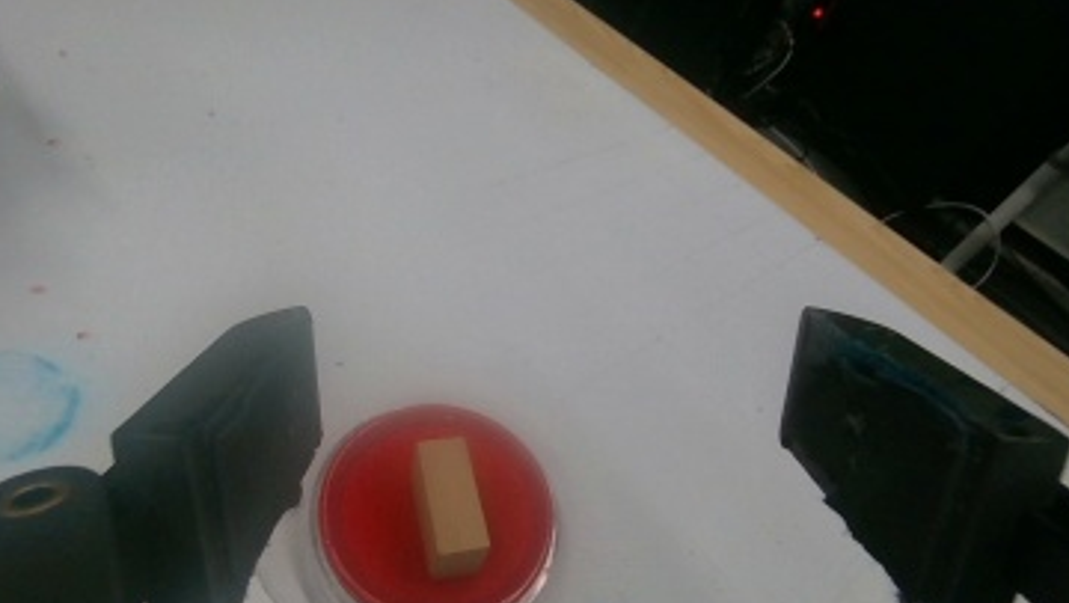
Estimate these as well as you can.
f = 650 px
End to end, the little tan wooden block spans about 4 cm.
Along the camera's viewing axis, the little tan wooden block is 18 cm out.
